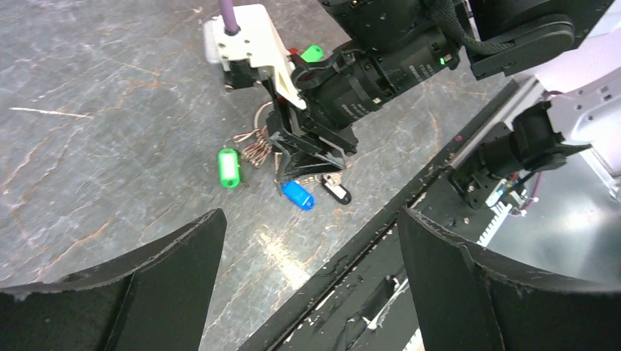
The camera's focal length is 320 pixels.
Query: fingertips to the blue tag at (294, 191) under 10 centimetres? (yes/no)
Result: no
Query: Quick one: fingertip distance to the green tag at (227, 155)? Say it as you would aloud.
Result: twenty-five centimetres
